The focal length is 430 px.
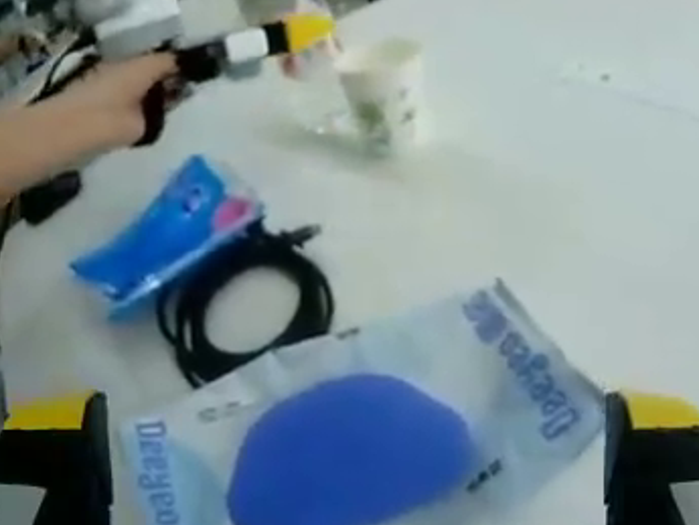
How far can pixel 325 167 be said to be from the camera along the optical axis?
35.4 cm

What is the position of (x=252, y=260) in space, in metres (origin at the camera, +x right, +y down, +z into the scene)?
(-0.065, -0.001, 0.285)

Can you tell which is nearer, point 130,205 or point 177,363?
point 177,363

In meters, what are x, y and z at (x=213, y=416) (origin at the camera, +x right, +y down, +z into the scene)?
(-0.068, 0.079, 0.200)

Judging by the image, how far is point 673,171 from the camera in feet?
0.788

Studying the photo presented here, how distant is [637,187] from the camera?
0.794 ft

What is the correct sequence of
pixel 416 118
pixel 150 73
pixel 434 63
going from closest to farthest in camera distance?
pixel 150 73 < pixel 416 118 < pixel 434 63

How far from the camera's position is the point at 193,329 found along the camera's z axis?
0.830ft

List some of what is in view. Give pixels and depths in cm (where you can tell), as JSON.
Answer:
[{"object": "bottle", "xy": [288, 9], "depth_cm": 30.8}, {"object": "paper cup", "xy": [381, 94], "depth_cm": 29.4}, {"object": "blue pouch", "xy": [161, 232], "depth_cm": 28.1}, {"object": "coiled black cable", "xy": [240, 307]}, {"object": "thin flat strip", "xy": [689, 108], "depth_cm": 27.9}]

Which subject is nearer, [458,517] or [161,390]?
[458,517]

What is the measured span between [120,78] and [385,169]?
0.693 ft

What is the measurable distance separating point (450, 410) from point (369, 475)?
1.76 inches

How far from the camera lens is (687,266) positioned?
0.191m

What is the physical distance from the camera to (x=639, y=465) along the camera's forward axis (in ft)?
0.224

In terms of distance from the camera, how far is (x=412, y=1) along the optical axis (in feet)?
2.238

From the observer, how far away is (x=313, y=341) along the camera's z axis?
0.216m

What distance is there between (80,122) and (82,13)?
8.0 centimetres

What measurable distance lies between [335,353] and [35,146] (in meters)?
0.225
